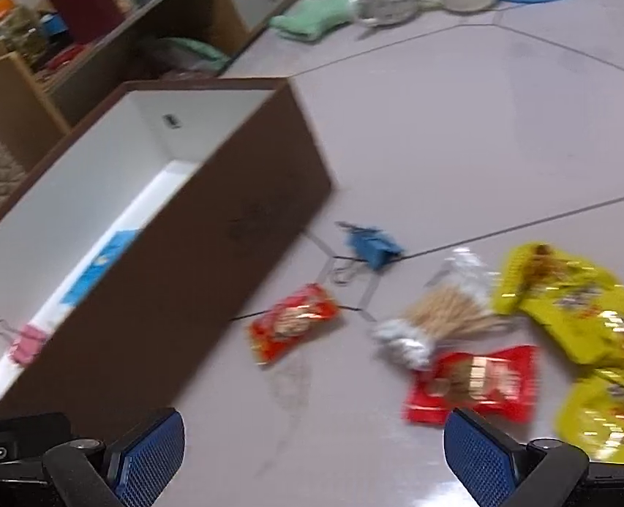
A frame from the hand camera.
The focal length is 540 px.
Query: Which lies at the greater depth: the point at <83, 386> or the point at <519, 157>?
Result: the point at <519, 157>
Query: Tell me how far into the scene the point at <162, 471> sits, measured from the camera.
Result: 11.1 centimetres
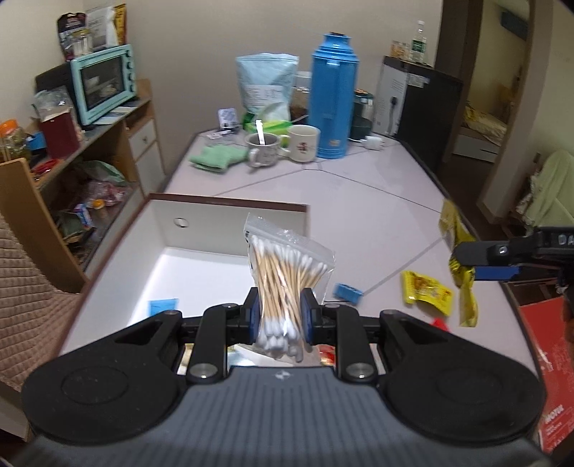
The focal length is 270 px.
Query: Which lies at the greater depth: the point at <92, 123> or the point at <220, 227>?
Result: the point at <92, 123>
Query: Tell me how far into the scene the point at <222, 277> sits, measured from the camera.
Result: 41.2 centimetres
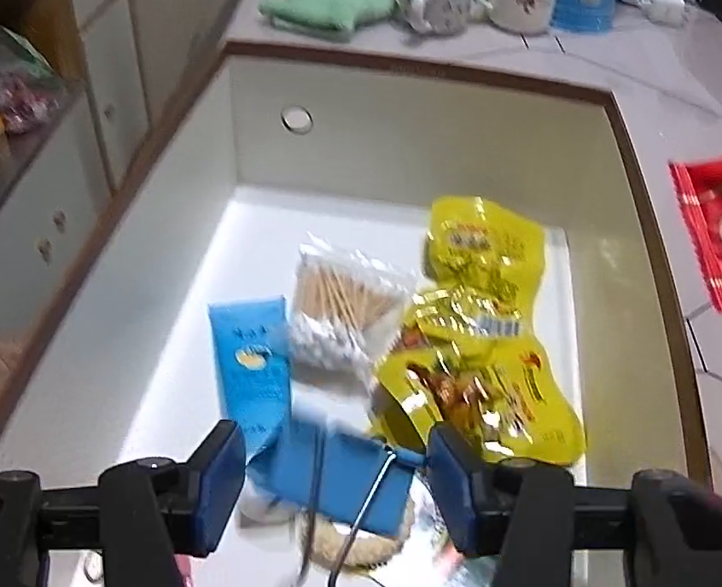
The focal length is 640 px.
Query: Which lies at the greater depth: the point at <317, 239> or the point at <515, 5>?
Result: the point at <515, 5>
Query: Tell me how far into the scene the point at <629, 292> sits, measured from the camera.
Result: 29.5 centimetres
